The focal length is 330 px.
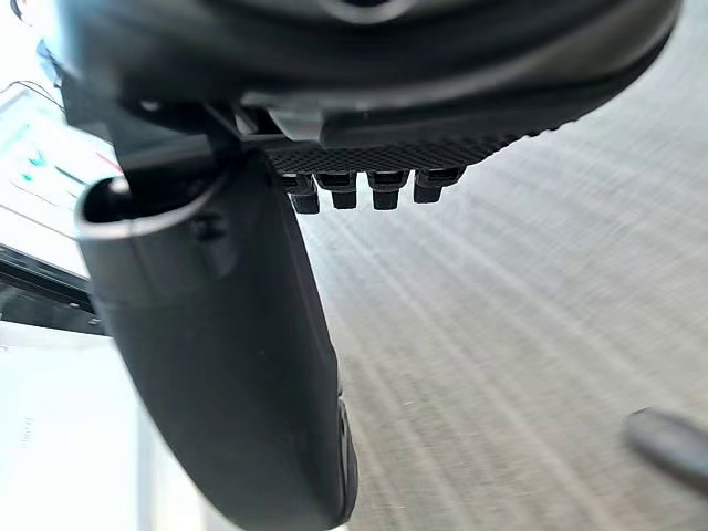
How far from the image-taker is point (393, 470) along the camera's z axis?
579 millimetres

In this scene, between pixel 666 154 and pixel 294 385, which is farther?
pixel 666 154

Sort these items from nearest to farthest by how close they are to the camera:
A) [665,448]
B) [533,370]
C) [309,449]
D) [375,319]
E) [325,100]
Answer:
[325,100] → [309,449] → [665,448] → [533,370] → [375,319]

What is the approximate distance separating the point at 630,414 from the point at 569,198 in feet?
1.313

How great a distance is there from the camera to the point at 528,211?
69.8 cm

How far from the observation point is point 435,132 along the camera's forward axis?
0.059 metres

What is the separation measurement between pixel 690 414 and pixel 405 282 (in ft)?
1.684

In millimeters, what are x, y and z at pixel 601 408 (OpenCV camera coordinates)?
(343, 197, 473)

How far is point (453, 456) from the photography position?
0.537m

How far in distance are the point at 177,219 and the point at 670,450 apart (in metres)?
0.600

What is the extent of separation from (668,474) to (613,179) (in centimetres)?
49.3

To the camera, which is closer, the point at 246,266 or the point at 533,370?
the point at 246,266

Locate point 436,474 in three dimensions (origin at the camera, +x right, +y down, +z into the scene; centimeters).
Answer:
(12.2, 32.9, 53.8)

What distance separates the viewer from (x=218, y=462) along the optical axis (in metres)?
0.064

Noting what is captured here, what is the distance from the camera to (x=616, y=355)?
497 mm

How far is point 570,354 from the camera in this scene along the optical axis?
0.528 m

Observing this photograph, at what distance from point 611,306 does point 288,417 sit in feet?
2.045

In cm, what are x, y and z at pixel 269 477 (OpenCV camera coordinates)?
(-1.9, 4.3, 6.9)

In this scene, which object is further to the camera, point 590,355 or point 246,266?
point 590,355

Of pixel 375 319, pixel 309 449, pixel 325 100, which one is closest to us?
pixel 325 100

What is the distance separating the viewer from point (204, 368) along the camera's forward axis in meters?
0.055

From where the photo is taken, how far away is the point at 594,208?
624 mm
